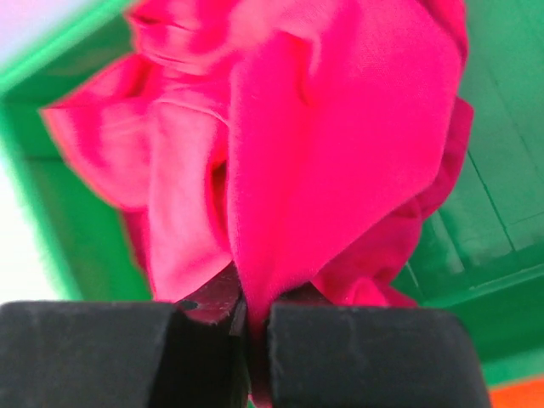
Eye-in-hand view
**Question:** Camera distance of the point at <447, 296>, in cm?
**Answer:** 19.9

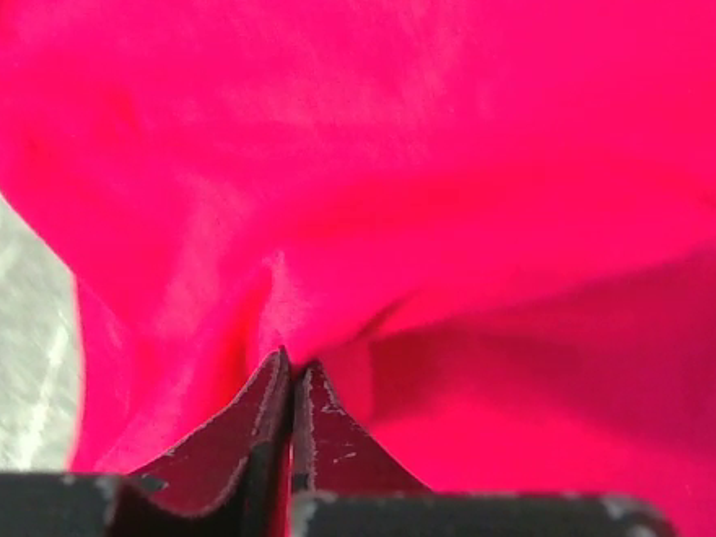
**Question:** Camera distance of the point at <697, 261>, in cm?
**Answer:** 16.4

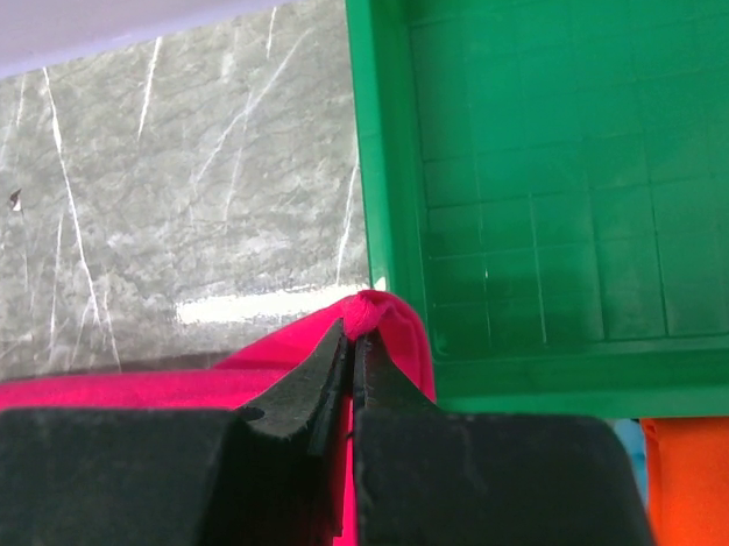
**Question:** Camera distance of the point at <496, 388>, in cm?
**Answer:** 19.6

